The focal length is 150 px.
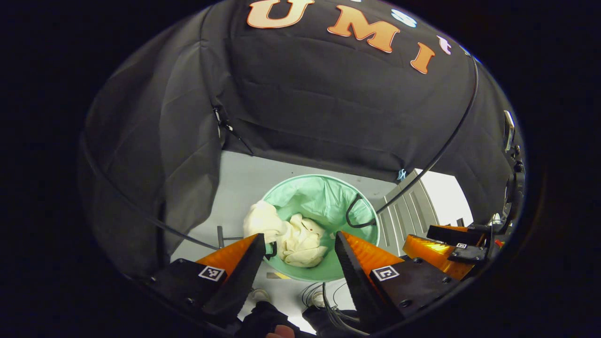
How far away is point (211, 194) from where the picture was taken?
2.568 feet

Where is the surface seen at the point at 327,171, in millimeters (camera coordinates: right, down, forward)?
(206, 7, 1112)

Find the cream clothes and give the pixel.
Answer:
(295, 237)

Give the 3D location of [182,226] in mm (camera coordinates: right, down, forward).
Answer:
(-649, 350, 585)

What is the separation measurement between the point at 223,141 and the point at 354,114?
0.854 metres

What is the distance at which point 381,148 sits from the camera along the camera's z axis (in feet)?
3.064

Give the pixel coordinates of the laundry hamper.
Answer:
(320,206)

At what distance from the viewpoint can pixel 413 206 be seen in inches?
18.47

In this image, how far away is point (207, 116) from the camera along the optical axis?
67.2cm

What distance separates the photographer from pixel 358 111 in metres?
0.744

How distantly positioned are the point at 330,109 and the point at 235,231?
917 mm

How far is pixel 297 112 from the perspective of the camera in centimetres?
77.2

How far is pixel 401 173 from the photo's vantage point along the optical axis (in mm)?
1059

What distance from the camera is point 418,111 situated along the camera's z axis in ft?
2.042

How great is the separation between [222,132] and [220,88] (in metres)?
0.331

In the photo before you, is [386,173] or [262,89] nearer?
[262,89]

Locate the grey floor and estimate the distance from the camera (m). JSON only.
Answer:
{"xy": [239, 180], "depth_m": 0.903}

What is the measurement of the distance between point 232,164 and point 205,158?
22.8 cm

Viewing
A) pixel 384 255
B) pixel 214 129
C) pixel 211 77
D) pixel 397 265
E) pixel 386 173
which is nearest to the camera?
pixel 397 265

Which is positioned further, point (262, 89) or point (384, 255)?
point (262, 89)
